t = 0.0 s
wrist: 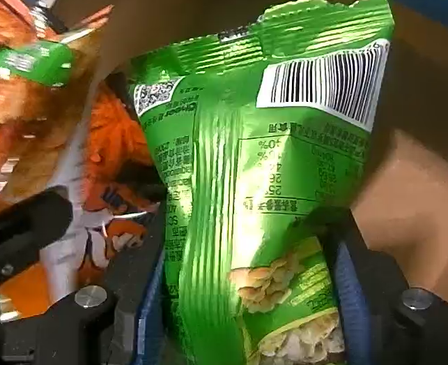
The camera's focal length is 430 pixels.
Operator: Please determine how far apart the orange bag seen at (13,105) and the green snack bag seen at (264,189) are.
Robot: Roughly 7.9 cm.
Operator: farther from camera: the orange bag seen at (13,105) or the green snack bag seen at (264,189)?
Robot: I think the orange bag.
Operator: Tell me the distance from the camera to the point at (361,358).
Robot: Around 7.4 cm.
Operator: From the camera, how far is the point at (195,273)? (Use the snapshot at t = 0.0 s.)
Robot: It's roughly 9.1 cm from the lens.
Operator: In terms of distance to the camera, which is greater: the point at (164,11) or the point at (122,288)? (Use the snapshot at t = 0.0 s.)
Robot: That's the point at (164,11).
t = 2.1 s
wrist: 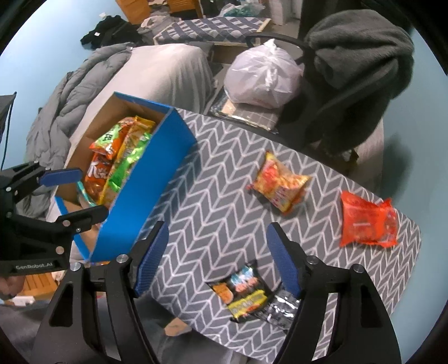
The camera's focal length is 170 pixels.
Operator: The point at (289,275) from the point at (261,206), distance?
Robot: I get 21.7 cm.
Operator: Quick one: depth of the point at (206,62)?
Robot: I'd say 107.5 cm.
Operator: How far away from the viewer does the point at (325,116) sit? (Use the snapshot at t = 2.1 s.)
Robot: 28.2 cm or so.
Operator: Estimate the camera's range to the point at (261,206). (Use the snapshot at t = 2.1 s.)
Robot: The point at (261,206) sits about 28.6 cm away.
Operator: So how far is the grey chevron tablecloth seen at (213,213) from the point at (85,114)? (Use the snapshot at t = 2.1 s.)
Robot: About 133.4 cm apart.
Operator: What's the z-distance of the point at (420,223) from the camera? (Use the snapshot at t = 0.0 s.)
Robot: Roughly 21.2 cm.
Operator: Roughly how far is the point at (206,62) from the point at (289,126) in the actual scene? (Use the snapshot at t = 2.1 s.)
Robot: About 93.5 cm, straight-line.
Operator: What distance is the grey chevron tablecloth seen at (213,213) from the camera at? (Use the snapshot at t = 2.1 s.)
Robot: Maybe 30.3 cm.
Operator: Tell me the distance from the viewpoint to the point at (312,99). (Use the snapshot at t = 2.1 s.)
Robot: It's about 56.0 cm away.
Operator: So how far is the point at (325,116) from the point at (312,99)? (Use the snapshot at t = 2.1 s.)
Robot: Just about 37.9 cm.
